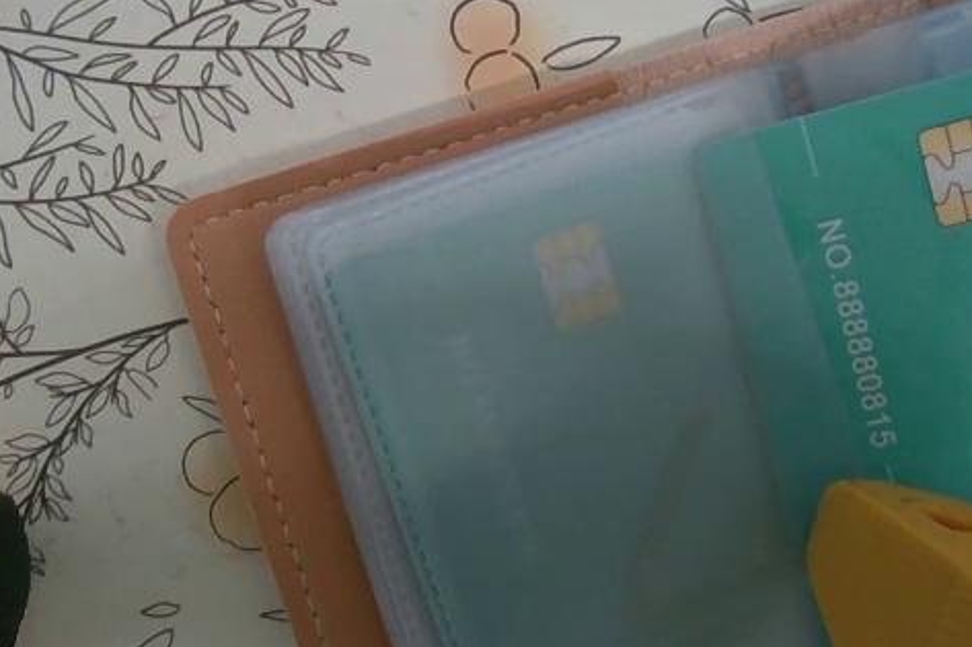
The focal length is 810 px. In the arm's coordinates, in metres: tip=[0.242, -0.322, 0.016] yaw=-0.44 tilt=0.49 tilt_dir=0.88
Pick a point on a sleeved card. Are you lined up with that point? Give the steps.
Sleeved card: pixel (531, 409)
Where the gripper would land: (414, 527)
Offset right in the picture ≈ 0.014 m
Offset up in the picture ≈ 0.013 m
Picture right, in the arm's axes = (cos(yaw), sin(yaw)) = (cos(-0.44), sin(-0.44)) = (0.905, -0.426)
Picture up, in the arm's axes = (-sin(yaw), cos(yaw)) = (0.426, 0.905)
Move = offset right × picture right + offset up × picture up = 0.014 × (0.905, -0.426) + 0.013 × (0.426, 0.905) = (0.018, 0.006) m
New position = tip + move = (0.242, -0.322) + (0.018, 0.006) = (0.260, -0.316) m
Length of the move = √(0.018² + 0.006²) = 0.019 m
Lined up (within 0.02 m)? 0.019 < 0.02, so yes
